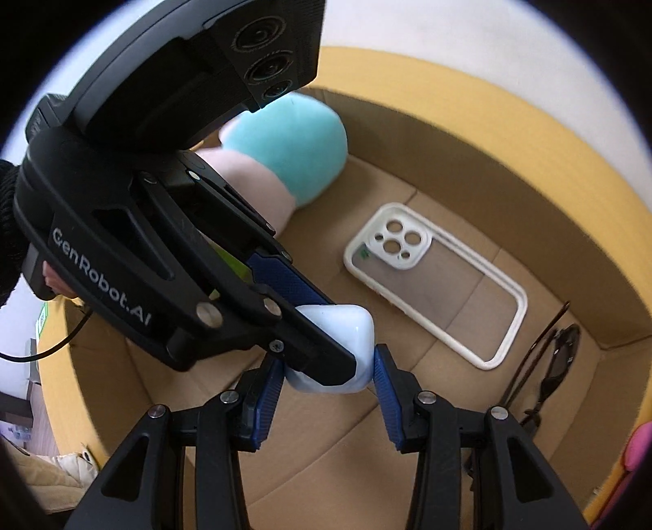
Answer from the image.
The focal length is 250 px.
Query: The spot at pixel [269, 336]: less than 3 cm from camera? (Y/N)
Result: N
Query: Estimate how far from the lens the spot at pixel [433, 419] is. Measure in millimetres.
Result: 62 mm or so.
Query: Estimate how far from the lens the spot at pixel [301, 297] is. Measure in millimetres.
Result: It's about 131 mm away.
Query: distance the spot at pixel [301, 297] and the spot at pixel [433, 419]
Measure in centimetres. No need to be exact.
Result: 9 cm or so.
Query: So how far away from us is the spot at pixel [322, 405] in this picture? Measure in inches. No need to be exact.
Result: 7 in.
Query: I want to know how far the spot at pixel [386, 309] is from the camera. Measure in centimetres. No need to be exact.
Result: That's 20 cm.
